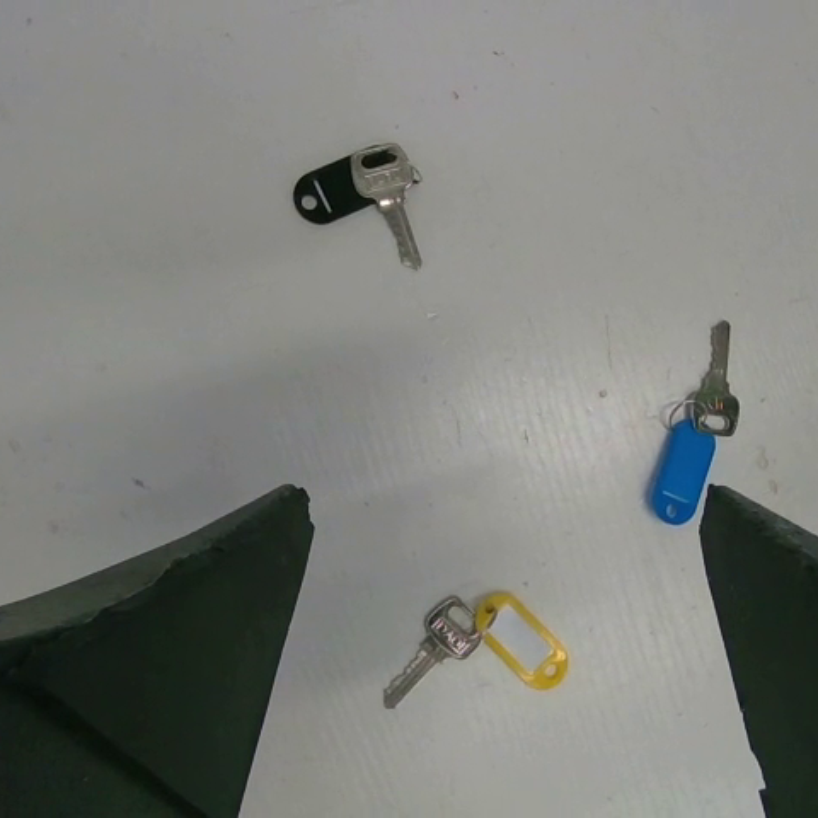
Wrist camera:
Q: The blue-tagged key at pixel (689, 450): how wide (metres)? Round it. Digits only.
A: 0.02
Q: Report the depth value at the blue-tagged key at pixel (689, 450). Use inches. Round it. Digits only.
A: 12
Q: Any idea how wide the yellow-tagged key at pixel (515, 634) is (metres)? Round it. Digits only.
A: 0.02
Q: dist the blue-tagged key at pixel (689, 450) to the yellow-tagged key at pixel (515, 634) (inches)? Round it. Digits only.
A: 4
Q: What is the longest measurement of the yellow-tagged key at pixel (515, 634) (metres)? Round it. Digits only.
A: 0.05
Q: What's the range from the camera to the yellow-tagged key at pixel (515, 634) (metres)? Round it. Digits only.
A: 0.29
